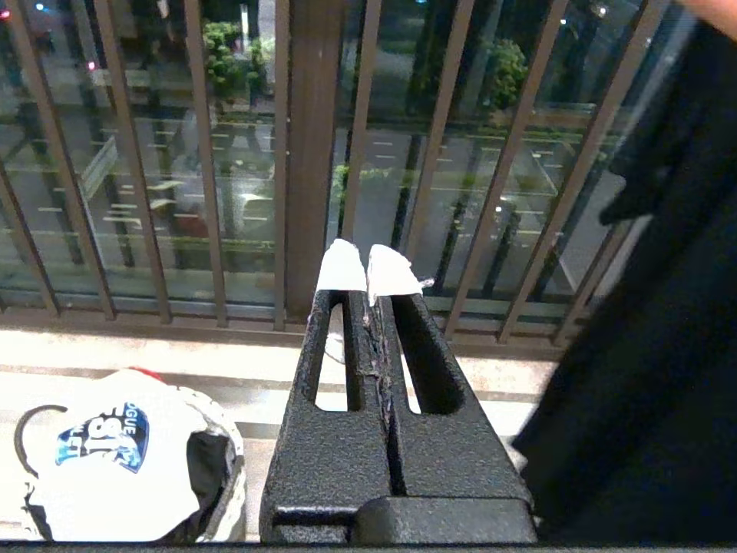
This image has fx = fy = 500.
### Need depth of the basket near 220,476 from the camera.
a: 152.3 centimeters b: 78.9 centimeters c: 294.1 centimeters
b

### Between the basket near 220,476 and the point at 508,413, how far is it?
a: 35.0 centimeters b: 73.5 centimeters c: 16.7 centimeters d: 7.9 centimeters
b

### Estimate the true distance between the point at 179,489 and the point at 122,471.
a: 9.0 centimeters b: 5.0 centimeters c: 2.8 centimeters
a

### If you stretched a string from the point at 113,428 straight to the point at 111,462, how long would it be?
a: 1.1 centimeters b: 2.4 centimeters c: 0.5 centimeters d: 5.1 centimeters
d

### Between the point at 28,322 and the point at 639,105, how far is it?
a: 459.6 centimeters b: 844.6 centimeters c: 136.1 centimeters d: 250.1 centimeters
c

